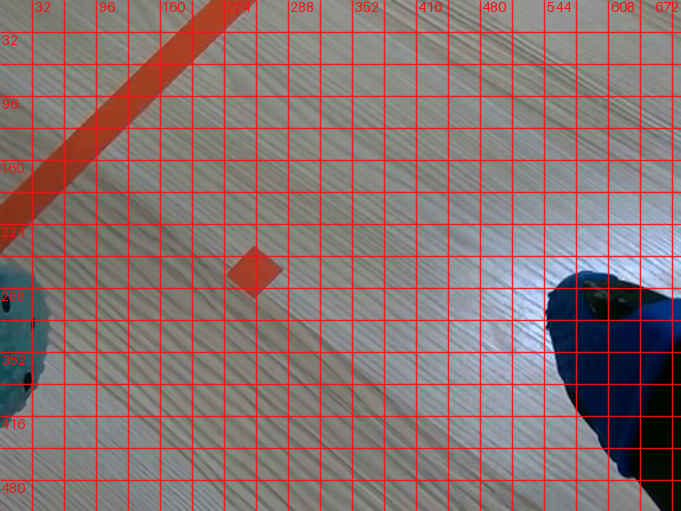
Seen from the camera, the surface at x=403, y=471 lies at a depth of 10.9 inches.
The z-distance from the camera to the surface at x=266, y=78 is 13.6 inches.
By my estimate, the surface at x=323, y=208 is 12.6 inches from the camera.
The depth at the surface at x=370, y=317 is 11.8 inches.
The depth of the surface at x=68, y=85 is 13.6 inches.
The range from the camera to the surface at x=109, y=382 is 11.6 inches.
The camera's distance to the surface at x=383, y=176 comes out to 12.8 inches.
